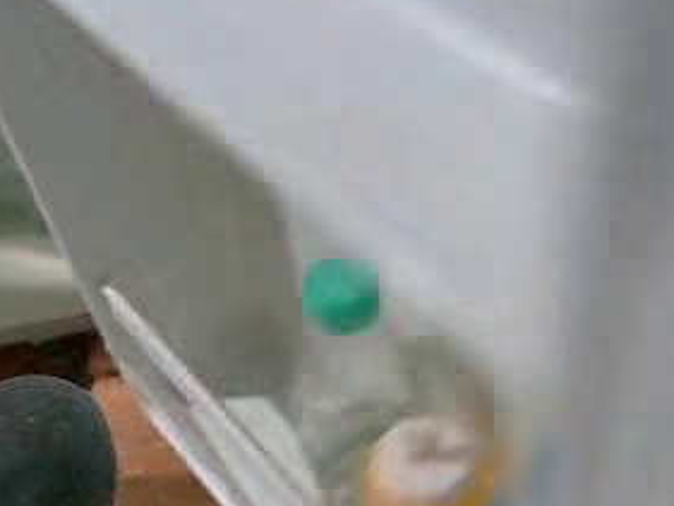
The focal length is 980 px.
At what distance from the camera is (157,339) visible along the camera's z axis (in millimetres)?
482

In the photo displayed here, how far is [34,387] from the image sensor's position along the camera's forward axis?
9.9cm

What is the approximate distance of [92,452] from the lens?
0.315ft

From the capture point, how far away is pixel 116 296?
19.10 inches

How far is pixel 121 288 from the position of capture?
50.1cm

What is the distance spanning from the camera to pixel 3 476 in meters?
0.078

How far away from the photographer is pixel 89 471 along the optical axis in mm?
95

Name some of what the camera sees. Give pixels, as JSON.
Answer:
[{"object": "bottles", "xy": [392, 461]}]
